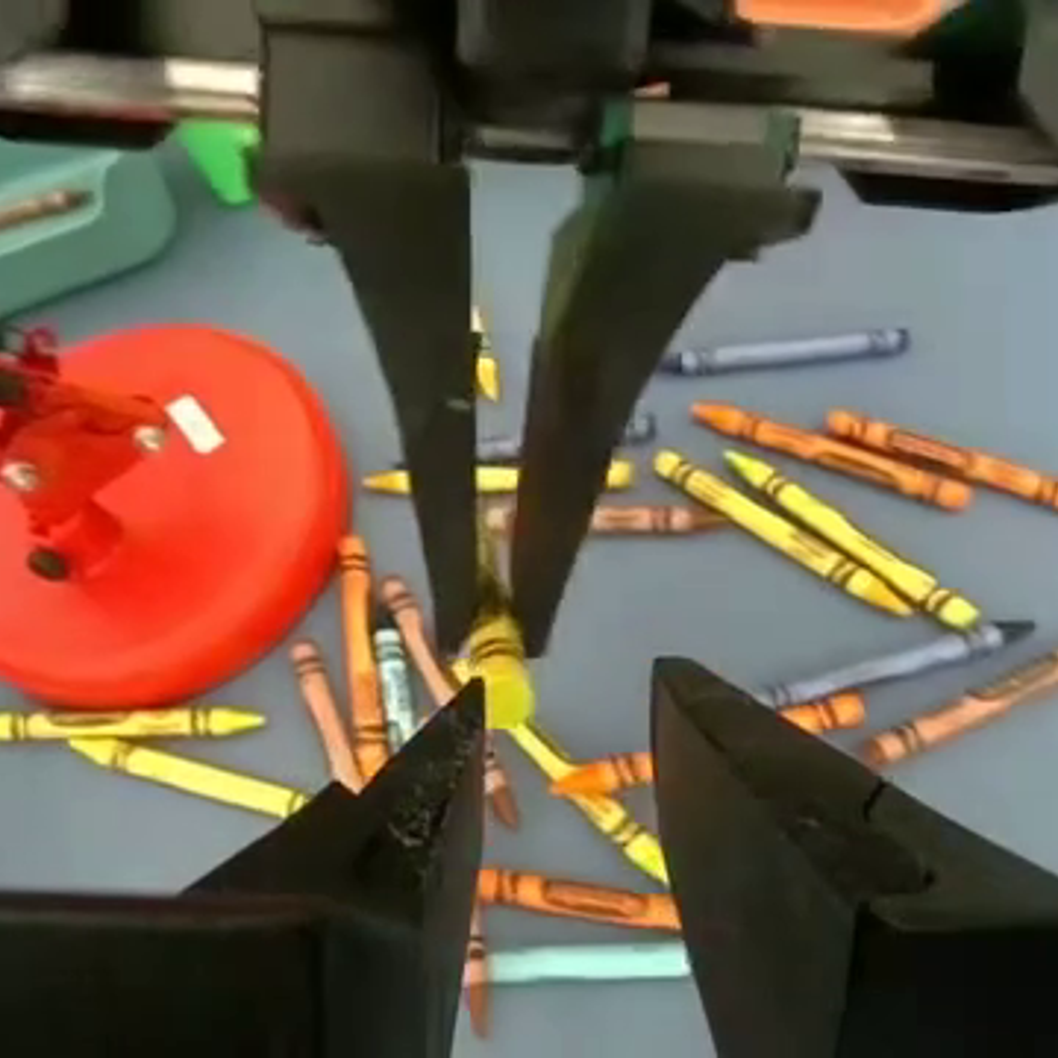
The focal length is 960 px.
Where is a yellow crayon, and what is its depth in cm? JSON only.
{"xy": [803, 504], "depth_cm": 30.6}
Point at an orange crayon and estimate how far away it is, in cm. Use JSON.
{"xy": [830, 454], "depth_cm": 31.5}
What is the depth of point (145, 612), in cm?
29.6
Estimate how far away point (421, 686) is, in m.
0.30
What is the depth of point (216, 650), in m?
0.29
